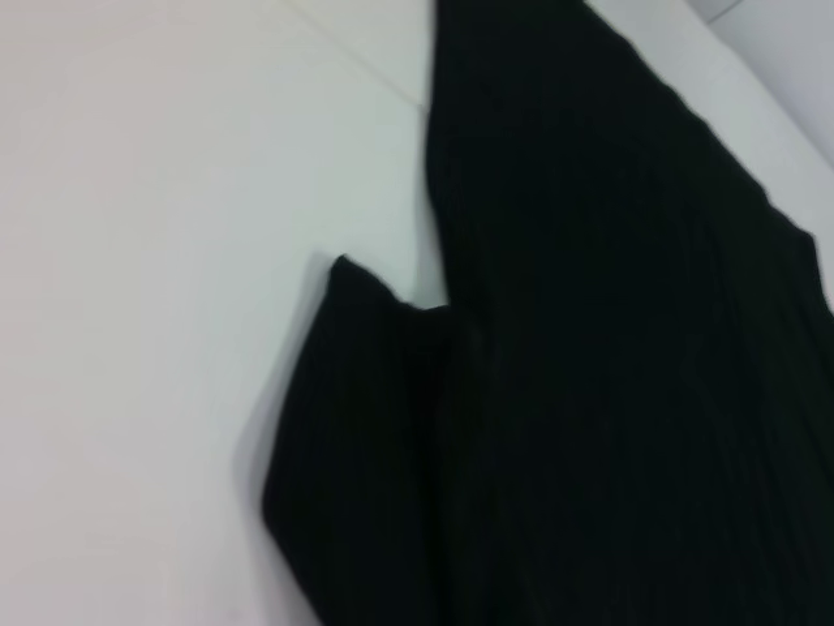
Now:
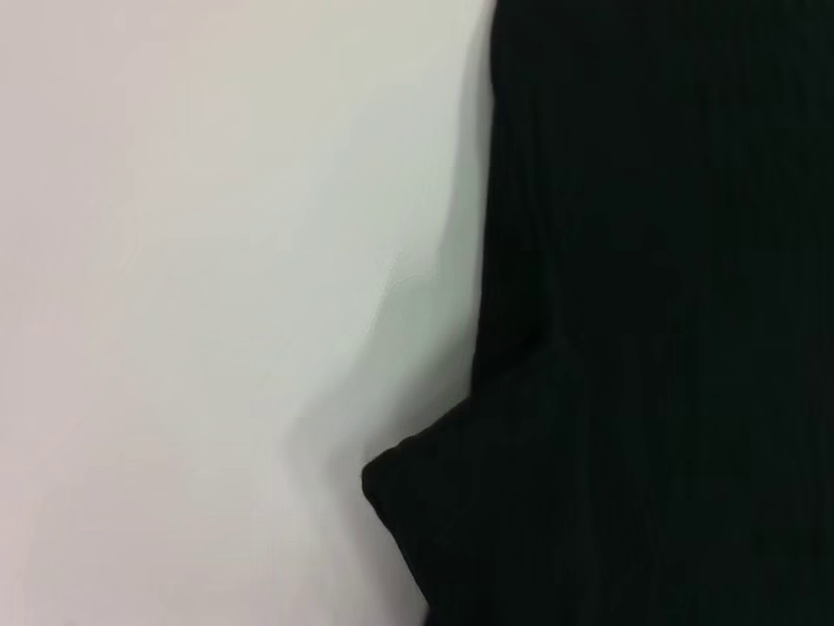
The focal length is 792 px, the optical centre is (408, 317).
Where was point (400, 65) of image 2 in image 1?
[375, 186]
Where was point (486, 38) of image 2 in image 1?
[429, 161]
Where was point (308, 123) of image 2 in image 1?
[322, 234]
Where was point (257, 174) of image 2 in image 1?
[295, 274]
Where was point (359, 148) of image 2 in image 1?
[358, 249]
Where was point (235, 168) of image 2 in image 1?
[281, 271]
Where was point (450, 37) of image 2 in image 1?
[404, 162]
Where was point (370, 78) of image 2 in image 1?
[357, 198]
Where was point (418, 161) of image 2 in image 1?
[400, 255]
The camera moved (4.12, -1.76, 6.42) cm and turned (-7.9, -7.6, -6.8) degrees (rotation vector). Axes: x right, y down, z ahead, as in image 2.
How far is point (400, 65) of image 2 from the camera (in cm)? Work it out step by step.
In image 1: (375, 186)
Lens distortion: small
With the camera's turn undone = (375, 186) rotated by (7.9, 7.6, 6.8) degrees = (504, 73)
Shift in x = 504 - 400 = 104 px
Pixels from centre = 504 - 408 = 96 px
Depth = (focal length * move right - pixels from centre * move ahead) / shift = (792 * 4.12 - 96 * 6.42) / 104 = (3263.04 - 616.32) / 104 = 2646.72 / 104 = 25.4 cm
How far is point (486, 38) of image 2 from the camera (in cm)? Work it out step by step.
In image 1: (429, 161)
Lens distortion: small
With the camera's turn undone = (429, 161) rotated by (7.9, 7.6, 6.8) degrees = (564, 51)
Shift in x = 564 - 486 = 78 px
Pixels from centre = 564 - 408 = 156 px
Depth = (focal length * move right - pixels from centre * move ahead) / shift = (792 * 4.12 - 156 * 6.42) / 78 = (3263.04 - 1001.52) / 78 = 2261.52 / 78 = 29.0 cm
